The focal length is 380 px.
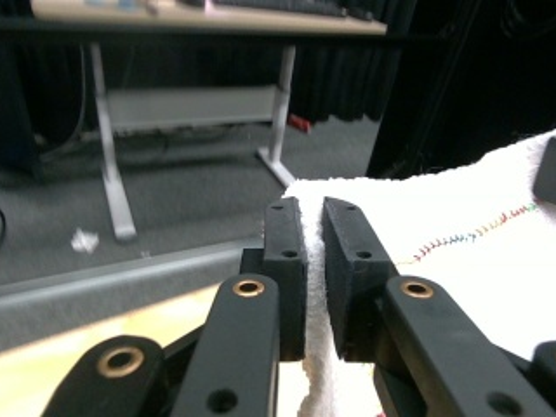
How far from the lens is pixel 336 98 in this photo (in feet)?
7.721

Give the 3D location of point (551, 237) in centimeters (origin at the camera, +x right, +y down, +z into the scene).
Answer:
(10.3, 1.1, 14.2)

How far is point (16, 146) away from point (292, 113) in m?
1.444

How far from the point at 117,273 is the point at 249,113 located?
909 mm

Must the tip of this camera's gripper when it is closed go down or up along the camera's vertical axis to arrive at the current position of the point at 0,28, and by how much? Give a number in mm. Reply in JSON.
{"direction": "up", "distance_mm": 346}

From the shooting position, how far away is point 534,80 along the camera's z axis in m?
1.146

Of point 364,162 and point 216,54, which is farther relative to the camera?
point 364,162

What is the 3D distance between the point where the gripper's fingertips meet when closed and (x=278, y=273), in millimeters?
38

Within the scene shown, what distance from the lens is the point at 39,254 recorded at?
122.5 centimetres

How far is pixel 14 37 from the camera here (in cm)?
71.4

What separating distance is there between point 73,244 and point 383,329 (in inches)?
55.67

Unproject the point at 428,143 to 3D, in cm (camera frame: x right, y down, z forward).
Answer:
(55.7, -24.2, 140.2)

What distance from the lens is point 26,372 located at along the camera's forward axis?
31.5cm

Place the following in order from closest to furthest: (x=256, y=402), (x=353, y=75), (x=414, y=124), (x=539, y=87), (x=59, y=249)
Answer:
(x=256, y=402), (x=539, y=87), (x=59, y=249), (x=414, y=124), (x=353, y=75)

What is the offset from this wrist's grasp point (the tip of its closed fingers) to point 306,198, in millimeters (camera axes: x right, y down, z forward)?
(1, -11, 7)

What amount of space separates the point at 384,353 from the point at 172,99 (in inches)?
62.61

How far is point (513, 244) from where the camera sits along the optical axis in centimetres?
14.1

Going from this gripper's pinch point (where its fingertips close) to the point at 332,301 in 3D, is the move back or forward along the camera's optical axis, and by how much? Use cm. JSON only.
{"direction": "back", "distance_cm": 2.5}

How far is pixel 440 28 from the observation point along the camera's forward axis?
125.0cm

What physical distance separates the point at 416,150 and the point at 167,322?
4.176 feet

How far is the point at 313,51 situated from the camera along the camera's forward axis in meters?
2.075

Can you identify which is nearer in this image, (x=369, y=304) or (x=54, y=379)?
(x=369, y=304)

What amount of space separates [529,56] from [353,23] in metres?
0.540

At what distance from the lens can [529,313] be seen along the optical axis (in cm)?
14.7

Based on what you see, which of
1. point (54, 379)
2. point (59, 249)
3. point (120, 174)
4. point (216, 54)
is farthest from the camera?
point (216, 54)

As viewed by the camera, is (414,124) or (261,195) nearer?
(414,124)

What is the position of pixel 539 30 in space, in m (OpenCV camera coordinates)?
(0.768, -0.524, 1.110)
